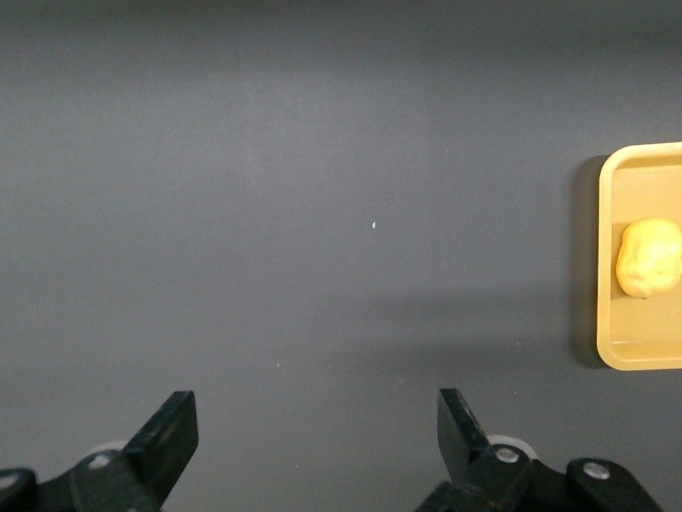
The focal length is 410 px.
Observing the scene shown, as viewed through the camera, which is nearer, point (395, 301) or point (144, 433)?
point (144, 433)

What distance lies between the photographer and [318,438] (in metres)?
0.554

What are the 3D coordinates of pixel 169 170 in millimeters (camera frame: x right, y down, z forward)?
(-218, -113, 513)

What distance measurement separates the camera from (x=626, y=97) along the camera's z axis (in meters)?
0.479

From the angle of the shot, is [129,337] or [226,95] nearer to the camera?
[226,95]

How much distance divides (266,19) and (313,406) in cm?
48.6

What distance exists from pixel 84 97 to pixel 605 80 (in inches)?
24.68

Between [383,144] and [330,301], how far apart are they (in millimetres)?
204

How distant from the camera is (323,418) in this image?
0.550 m

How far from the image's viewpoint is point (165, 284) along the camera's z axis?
534 mm

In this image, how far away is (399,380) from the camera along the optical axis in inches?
21.19

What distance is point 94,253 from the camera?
0.532 meters

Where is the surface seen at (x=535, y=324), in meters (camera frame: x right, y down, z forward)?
(0.242, 0.081, 0.521)

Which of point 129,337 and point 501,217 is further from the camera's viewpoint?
point 129,337

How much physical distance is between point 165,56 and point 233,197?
0.187 m

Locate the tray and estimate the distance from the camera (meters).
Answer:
(609, 268), 0.481 meters

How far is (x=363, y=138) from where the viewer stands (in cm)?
49.9

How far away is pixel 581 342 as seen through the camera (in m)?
0.521
